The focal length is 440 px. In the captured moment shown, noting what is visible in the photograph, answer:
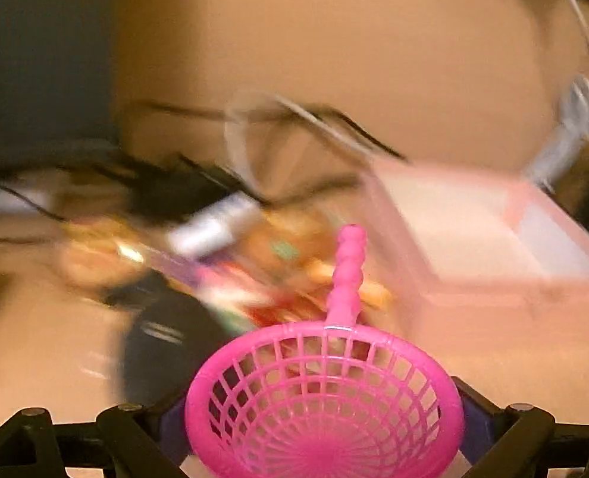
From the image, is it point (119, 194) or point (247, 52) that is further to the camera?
point (119, 194)

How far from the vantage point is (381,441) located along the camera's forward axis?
0.416 feet

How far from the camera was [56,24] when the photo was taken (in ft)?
0.93

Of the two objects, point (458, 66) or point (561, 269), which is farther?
point (458, 66)

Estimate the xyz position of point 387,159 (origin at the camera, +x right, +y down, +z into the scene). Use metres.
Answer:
(0.107, -0.094, 0.511)

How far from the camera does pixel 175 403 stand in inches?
4.38

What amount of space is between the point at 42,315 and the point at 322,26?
38.2 centimetres

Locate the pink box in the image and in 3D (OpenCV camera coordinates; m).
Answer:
[494, 253], at (0.226, 0.014, 0.471)

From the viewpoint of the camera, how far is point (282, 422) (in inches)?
5.31

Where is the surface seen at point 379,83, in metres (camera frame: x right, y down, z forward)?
(0.091, -0.173, 0.467)

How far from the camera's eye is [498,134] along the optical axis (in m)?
0.50

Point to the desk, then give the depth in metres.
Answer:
(24, 348), 0.293 metres

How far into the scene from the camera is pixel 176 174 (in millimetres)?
476

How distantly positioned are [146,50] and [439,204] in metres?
0.36

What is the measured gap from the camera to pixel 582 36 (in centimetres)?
43.4

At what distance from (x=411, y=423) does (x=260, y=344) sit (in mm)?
55

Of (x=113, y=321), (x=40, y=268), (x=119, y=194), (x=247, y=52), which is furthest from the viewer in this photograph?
(x=119, y=194)

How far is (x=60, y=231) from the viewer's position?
427 millimetres

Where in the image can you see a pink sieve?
(322,412)

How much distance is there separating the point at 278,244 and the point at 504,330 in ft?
0.66
